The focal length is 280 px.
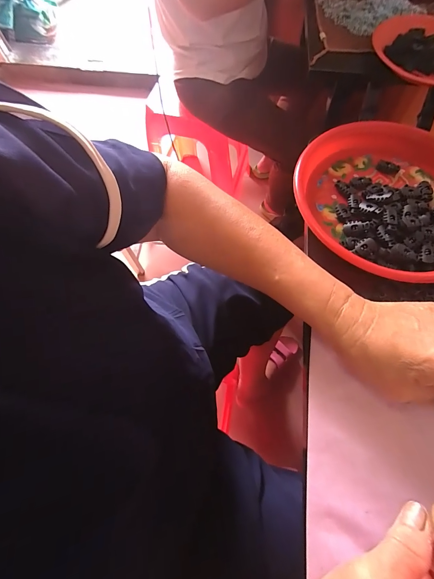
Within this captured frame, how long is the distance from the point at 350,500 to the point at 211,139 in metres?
1.020

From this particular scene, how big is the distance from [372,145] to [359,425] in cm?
36.6

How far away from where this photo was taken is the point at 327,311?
22.9cm

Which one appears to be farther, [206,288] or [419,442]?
[206,288]

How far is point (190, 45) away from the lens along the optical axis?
696 mm

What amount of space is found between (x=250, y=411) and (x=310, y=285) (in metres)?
0.737

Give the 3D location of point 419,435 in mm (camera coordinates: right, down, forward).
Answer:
(178, 127, 235)

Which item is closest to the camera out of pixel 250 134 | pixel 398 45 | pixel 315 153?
pixel 315 153

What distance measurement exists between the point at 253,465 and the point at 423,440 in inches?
10.40

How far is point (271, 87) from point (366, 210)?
38.34 inches

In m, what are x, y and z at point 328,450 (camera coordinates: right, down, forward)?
(0.097, 0.138, 0.239)

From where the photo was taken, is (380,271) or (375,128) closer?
(380,271)

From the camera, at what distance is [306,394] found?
0.259 metres

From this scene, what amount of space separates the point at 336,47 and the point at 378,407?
0.611m

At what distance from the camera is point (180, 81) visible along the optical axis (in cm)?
77.0

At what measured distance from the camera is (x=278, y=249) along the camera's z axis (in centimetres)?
25.2

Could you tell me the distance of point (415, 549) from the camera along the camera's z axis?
0.168m

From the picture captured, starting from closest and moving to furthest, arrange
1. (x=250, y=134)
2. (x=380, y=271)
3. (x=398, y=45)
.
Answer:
(x=380, y=271) < (x=398, y=45) < (x=250, y=134)

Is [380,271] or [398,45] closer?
[380,271]

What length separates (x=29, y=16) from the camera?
1.739 m

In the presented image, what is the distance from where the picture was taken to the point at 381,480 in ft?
0.744

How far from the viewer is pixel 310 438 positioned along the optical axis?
24.3cm

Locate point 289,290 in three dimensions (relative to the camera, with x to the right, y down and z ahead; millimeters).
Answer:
(65, 1, 243)
